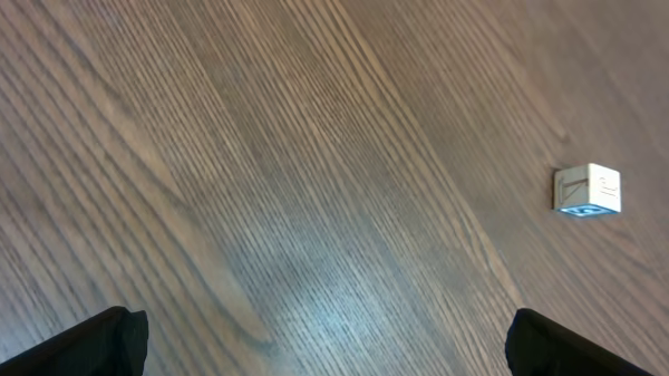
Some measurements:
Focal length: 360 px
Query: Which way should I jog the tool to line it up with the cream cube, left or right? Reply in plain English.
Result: Pretty sure it's right.
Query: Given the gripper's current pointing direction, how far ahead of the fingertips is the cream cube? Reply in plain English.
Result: 158 mm ahead.
